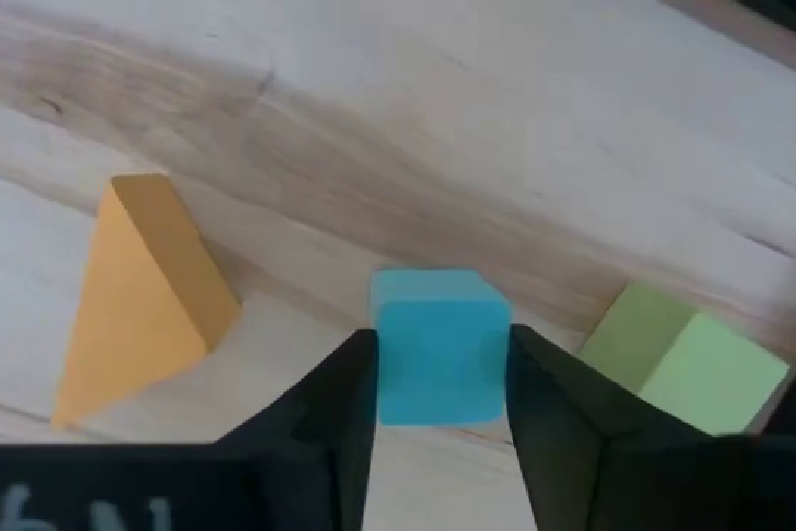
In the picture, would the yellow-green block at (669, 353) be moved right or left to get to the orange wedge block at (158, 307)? left
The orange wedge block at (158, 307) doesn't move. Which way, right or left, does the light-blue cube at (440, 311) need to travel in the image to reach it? left
